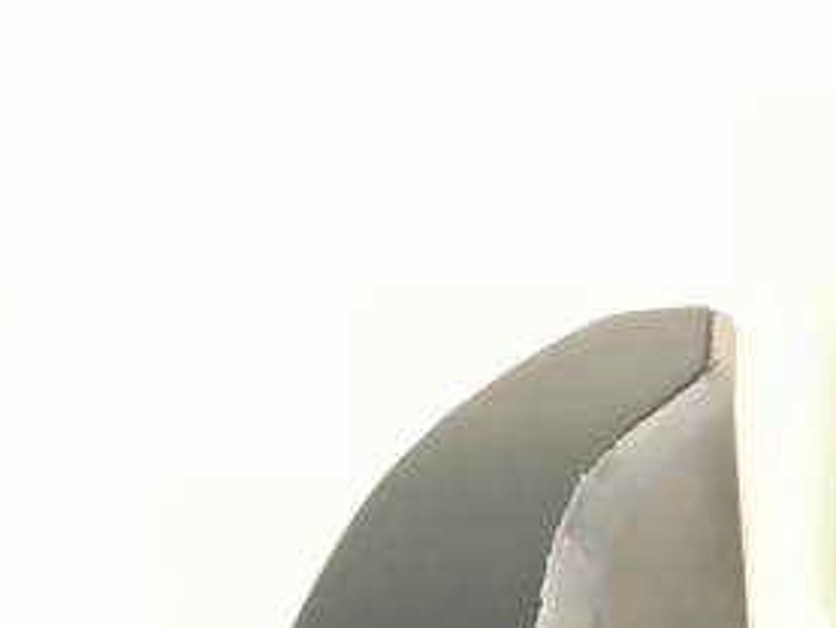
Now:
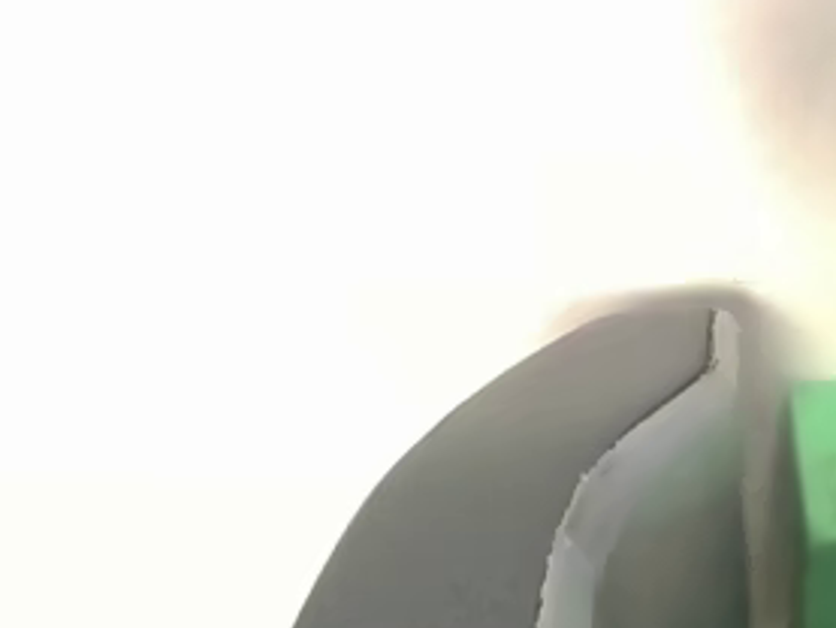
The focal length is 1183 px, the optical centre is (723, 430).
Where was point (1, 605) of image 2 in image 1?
[485, 237]
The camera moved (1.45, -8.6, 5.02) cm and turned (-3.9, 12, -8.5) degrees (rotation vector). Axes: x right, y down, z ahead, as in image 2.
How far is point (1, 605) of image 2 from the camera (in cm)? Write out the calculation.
Same point in image 1: (485, 237)
Lens distortion: too large to triangulate
Depth ≈ 16.0 cm
